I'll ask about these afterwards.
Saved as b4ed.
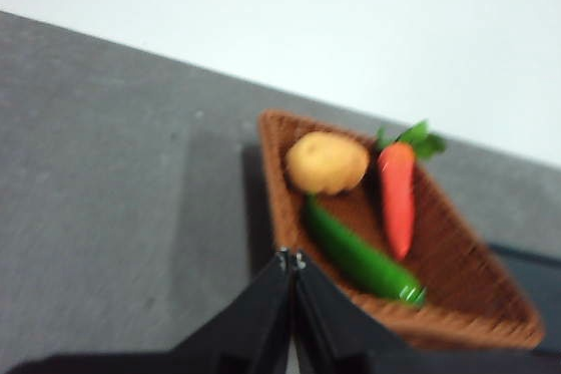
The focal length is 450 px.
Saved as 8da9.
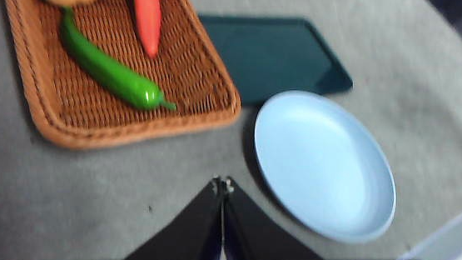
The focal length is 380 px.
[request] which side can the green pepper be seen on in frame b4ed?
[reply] right
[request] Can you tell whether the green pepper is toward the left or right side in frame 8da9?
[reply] left
